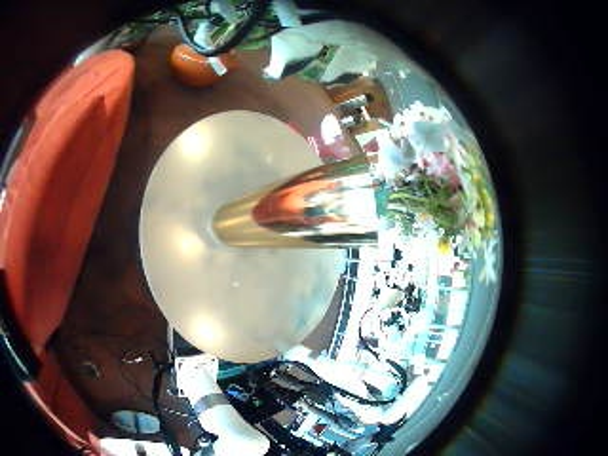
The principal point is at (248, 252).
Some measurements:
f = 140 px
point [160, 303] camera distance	0.241 m
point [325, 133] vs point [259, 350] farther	Point [325, 133]
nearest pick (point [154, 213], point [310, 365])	Point [154, 213]
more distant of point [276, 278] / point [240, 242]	Point [276, 278]
